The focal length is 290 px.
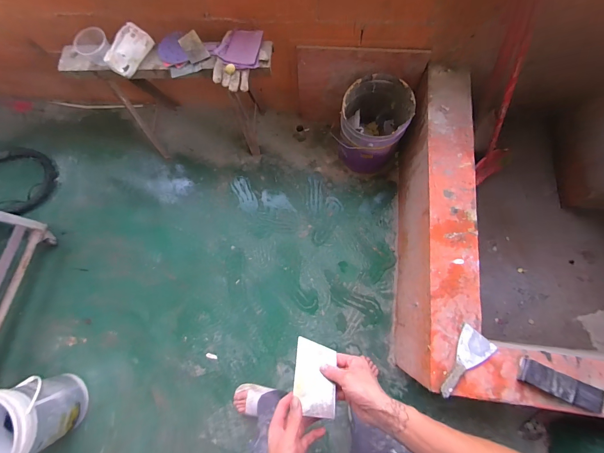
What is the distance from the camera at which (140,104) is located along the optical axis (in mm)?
1463

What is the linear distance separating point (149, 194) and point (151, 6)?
2.699ft

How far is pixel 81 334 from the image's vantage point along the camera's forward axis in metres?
1.328

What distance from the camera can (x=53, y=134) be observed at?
4.996 ft

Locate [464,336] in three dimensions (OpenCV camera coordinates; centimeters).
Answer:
(51.3, 34.8, 92.4)

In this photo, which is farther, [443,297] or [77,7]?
[77,7]

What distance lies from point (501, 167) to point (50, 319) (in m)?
2.282

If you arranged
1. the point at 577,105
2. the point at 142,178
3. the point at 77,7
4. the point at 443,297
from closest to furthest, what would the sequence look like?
the point at 443,297, the point at 77,7, the point at 577,105, the point at 142,178

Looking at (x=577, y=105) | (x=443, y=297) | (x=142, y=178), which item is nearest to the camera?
(x=443, y=297)

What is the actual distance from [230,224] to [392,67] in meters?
0.988

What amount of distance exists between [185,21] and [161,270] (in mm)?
1064

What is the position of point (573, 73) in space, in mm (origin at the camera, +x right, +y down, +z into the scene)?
(1083, -609, 1158)

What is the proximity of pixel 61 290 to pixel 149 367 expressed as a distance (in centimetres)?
59.9

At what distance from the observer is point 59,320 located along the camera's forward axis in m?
1.342

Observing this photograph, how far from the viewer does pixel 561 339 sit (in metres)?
1.189

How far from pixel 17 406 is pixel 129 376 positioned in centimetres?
37.2

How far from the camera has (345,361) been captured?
0.533 metres

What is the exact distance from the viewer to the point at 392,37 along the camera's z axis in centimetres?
104.1

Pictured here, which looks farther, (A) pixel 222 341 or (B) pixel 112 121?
(B) pixel 112 121

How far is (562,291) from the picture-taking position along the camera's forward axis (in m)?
1.220

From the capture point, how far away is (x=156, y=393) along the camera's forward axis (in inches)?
50.29

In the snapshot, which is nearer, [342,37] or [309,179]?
[342,37]

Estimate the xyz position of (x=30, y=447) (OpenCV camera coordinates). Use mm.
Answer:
(-970, 786, 1007)
